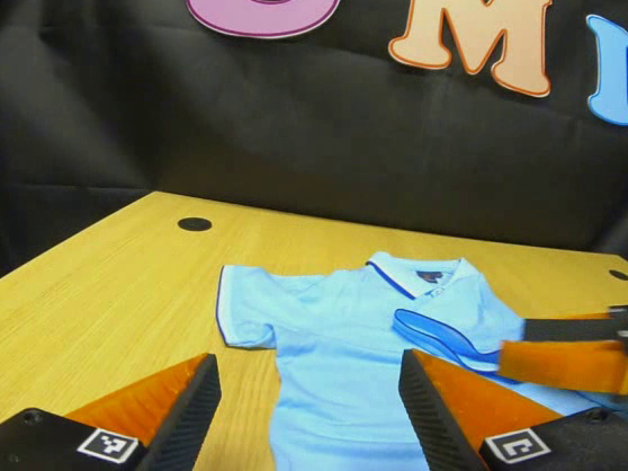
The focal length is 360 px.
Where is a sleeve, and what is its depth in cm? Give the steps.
Location: (267, 303)
Endpoints: (216, 303), (312, 315)
Size in pixels = sqrt((312 - 216)^2 + (315 - 303)^2) = 97 px
Physical size: about 9.5 cm
Depth = focal length * physical size / size in pixels = 360 * 9.5 / 97 = 35.3 cm
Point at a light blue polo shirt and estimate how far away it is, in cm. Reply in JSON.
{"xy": [317, 309], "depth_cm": 34.6}
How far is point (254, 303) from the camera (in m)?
0.341
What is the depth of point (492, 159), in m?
0.585
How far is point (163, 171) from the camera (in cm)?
60.3
